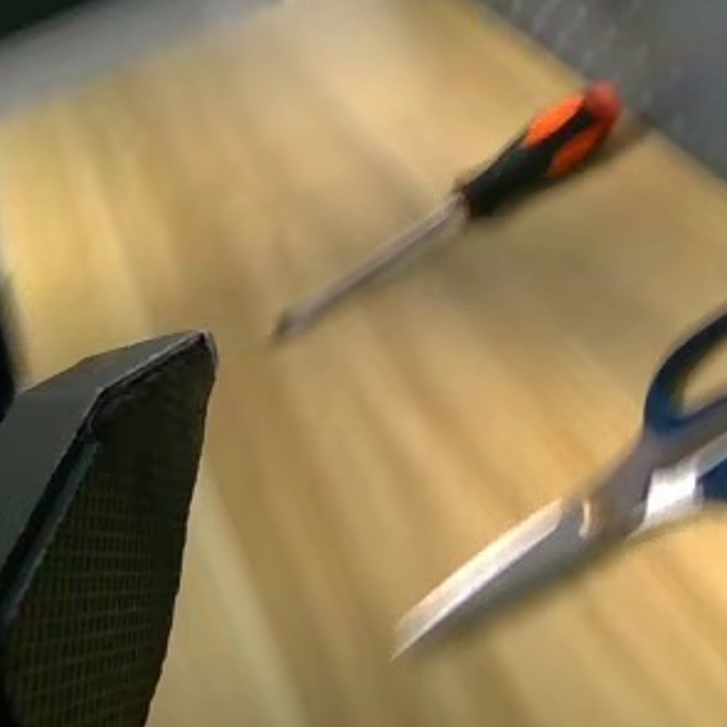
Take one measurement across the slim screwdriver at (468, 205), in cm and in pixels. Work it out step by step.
Physical span: about 18.7 cm
Endpoints: (280, 340), (617, 99)
Span in pixels = sqrt((617 - 280)^2 + (340 - 99)^2) = 414 px
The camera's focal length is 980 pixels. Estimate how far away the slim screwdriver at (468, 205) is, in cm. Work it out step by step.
Depth = focal length * physical span / span in pixels = 980 * 18.7 / 414 = 44.3 cm
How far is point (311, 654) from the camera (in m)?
0.290
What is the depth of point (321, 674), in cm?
28.5
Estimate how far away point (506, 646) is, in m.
0.279
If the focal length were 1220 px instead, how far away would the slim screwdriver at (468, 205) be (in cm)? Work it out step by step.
Depth = focal length * physical span / span in pixels = 1220 * 18.7 / 414 = 55.1 cm
